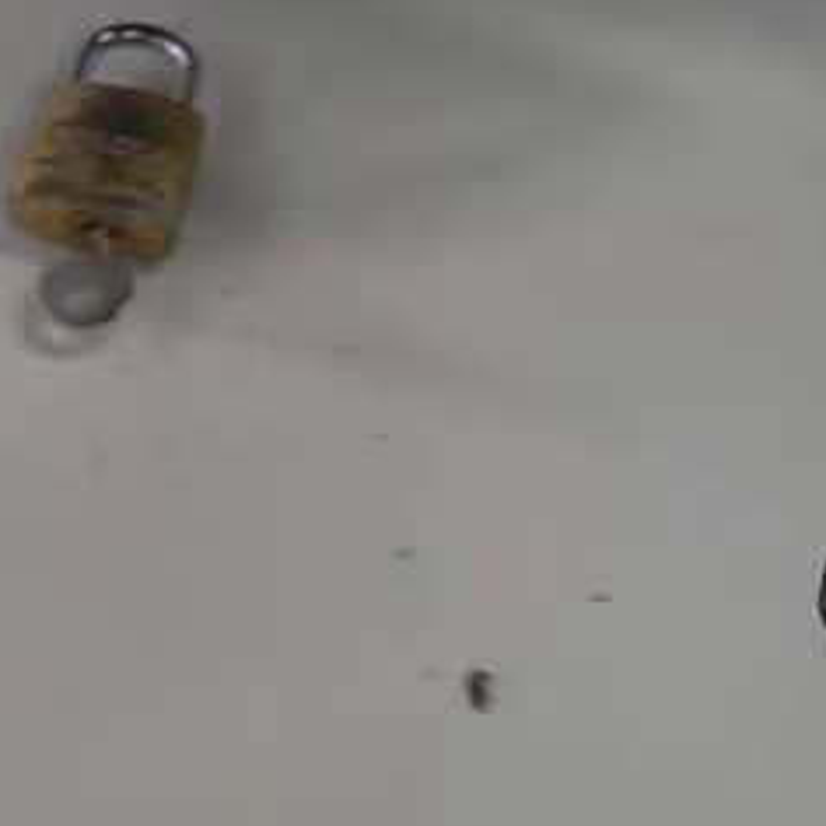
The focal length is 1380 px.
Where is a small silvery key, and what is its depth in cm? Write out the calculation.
Position in the image: (82, 292)
Endpoints: (36, 292), (131, 292)
Size in the image = 131 - 36 = 95 px
Physical size ≈ 1.2 cm
Distance from the camera = focal length * physical size / size in the image = 1380 * 1.2 / 95 = 17.4 cm
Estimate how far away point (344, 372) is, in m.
0.178
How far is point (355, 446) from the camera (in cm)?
17.3
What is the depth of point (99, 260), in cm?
18.0
